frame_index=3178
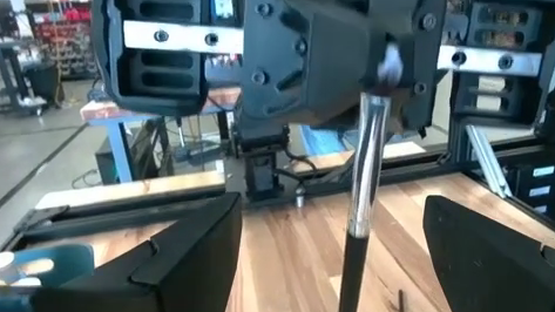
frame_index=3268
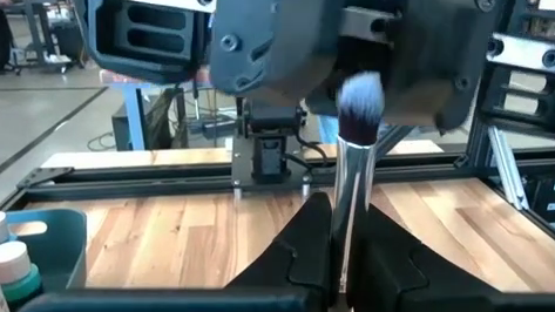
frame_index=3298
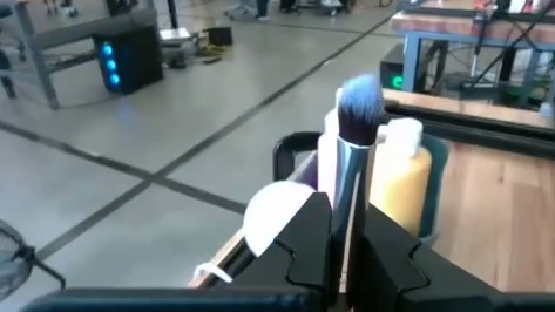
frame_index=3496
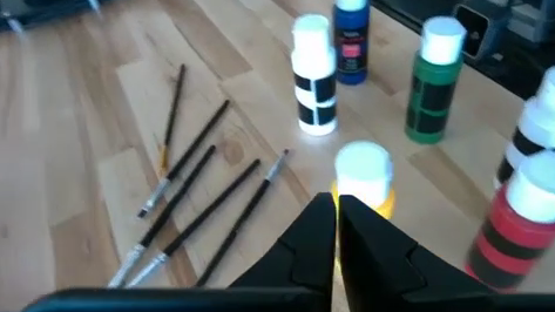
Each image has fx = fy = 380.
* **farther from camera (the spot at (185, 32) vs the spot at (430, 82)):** spot at (185, 32)
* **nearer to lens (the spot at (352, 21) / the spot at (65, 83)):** spot at (352, 21)
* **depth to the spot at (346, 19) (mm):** 323
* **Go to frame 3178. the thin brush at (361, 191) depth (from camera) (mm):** 93
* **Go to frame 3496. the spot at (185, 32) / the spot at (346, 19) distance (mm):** 245
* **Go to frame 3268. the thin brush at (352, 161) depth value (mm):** 75
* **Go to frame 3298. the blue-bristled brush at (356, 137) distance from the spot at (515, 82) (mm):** 2783
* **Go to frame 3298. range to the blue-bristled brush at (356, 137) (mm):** 74
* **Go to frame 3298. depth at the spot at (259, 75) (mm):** 3567
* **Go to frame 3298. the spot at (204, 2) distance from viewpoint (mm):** 5498
